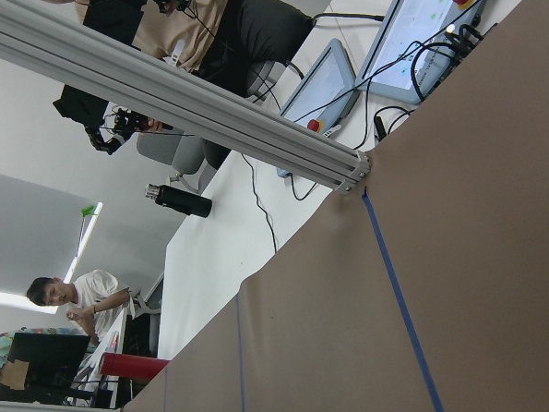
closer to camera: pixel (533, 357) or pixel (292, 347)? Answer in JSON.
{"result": "pixel (533, 357)"}
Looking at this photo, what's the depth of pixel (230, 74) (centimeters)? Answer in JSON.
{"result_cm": 160}
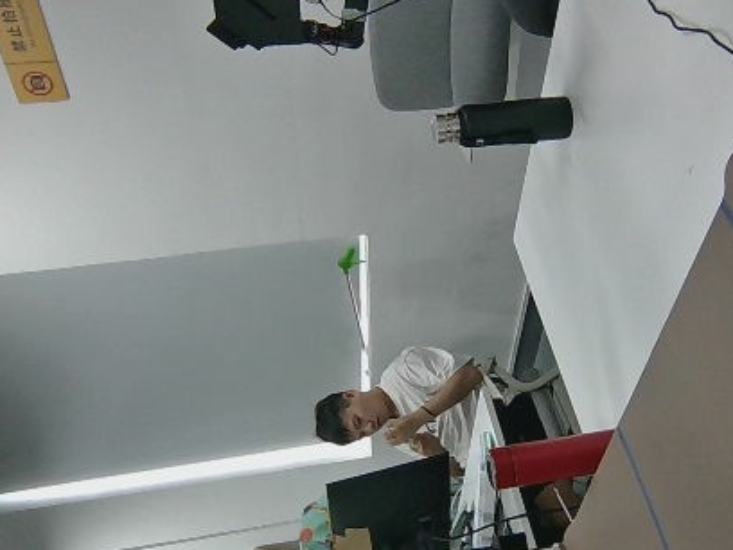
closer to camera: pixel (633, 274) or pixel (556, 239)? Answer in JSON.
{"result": "pixel (633, 274)"}
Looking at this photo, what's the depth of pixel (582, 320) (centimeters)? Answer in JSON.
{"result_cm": 139}
